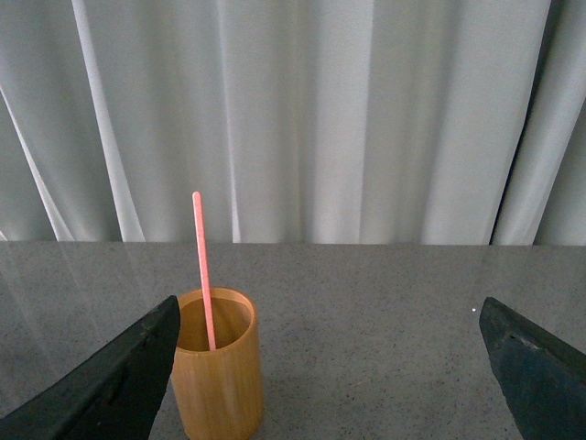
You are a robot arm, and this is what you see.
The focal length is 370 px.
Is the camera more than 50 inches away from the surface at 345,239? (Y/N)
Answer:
N
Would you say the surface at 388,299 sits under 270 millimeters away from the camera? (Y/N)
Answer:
N
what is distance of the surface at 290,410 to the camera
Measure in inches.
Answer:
approximately 14.8 inches
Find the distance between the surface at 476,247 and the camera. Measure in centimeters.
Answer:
approximately 63.4 centimeters
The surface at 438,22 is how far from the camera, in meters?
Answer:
approximately 0.486 meters
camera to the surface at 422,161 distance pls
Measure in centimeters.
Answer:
approximately 58.7 centimeters
